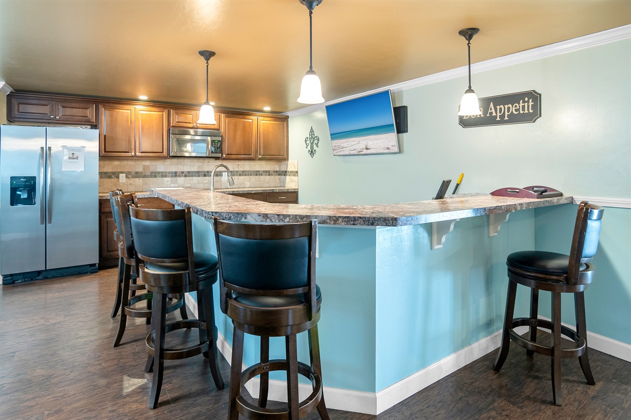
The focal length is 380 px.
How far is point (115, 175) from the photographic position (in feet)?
17.0

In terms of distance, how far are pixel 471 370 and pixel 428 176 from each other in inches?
81.9

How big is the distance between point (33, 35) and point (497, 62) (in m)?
3.55

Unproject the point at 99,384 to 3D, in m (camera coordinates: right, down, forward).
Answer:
(-1.22, 0.98, 2.13)

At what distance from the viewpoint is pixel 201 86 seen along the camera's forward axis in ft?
14.1

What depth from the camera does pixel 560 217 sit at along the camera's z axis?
281 centimetres

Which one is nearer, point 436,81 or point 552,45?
point 552,45

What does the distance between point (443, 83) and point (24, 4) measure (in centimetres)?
327

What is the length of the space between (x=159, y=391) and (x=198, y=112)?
14.0 ft

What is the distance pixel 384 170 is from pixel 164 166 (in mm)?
3186

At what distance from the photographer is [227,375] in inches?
87.5

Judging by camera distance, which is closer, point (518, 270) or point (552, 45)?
point (518, 270)

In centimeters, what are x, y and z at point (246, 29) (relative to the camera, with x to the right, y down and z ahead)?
(-46, -122, 255)

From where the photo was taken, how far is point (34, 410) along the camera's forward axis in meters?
1.89

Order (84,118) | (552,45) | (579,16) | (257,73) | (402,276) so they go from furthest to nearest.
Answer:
(84,118) → (257,73) → (552,45) → (579,16) → (402,276)

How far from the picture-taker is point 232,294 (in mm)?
1501

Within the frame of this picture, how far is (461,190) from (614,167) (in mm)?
1187

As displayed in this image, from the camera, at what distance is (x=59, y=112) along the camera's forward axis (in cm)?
456

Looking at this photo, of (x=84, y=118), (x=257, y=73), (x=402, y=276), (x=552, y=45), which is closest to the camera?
(x=402, y=276)

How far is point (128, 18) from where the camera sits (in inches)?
93.0

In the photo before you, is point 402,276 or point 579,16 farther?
point 579,16

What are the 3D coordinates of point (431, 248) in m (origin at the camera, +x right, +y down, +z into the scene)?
(0.64, 0.21, 2.09)

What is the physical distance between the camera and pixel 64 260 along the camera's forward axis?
4.38 metres
